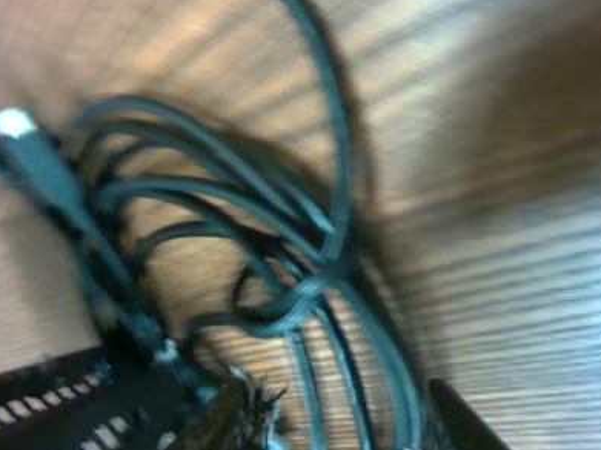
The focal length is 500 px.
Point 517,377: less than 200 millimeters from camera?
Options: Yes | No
Yes
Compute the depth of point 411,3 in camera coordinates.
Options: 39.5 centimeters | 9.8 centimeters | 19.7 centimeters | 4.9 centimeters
9.8 centimeters
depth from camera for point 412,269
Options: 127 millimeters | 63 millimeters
127 millimeters
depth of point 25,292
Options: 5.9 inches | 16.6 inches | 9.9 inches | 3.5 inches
9.9 inches
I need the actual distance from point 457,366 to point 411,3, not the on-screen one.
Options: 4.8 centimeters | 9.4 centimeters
9.4 centimeters
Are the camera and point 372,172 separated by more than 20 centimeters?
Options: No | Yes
No
